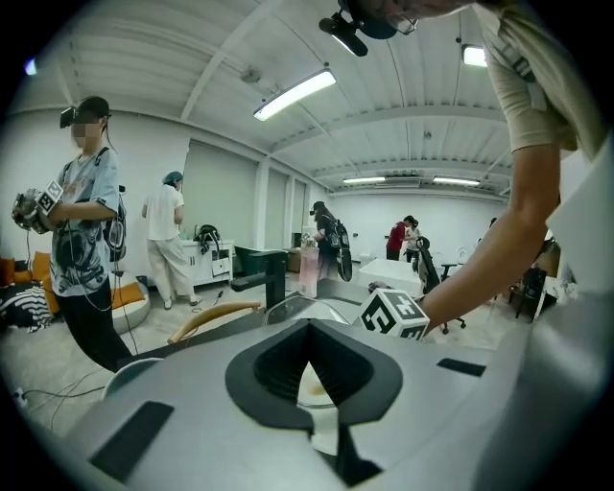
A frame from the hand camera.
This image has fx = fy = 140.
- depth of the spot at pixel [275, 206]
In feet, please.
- Around 12.2 feet
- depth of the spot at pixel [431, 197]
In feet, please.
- Around 11.4 feet
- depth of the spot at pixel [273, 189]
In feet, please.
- Around 11.8 feet
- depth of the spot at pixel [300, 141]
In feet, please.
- Around 7.8 feet
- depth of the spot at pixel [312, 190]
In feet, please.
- Around 15.1 feet
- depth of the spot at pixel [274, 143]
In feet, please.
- Around 9.0 feet
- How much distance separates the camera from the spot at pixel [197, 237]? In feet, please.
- Around 5.7 feet
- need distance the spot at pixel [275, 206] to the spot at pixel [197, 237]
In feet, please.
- Around 7.5 feet
